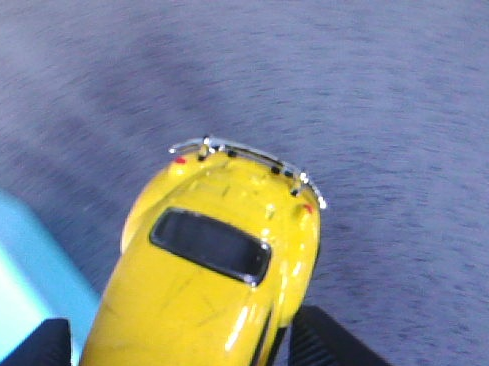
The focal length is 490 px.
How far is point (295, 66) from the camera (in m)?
0.332
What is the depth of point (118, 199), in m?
0.344
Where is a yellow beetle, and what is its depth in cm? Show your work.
Pixel: (203, 295)
Endpoints: (103, 297), (274, 353)
Size in pixels = √((274 − 103)² + (353 − 297)²) = 180 px
Real size ≈ 3.8 cm
Depth = focal length × real size ÷ size in pixels = 490 × 3.8 ÷ 180 = 10.3 cm
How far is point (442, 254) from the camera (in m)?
0.289
